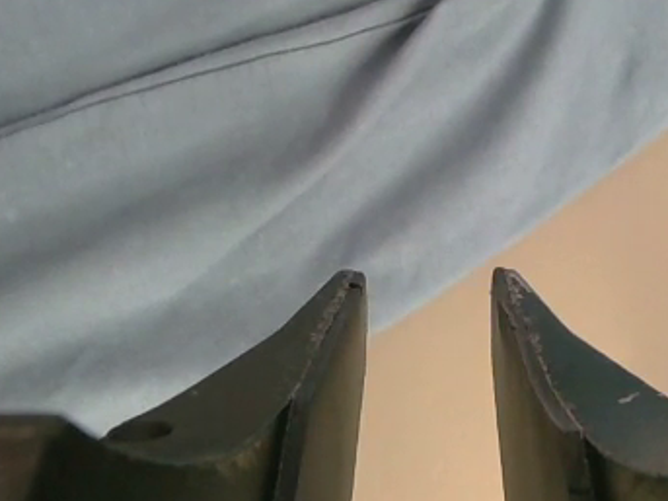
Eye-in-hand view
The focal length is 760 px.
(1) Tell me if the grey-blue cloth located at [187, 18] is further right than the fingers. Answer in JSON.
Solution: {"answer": false}
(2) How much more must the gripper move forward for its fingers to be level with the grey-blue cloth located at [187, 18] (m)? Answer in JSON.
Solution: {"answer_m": 0.103}
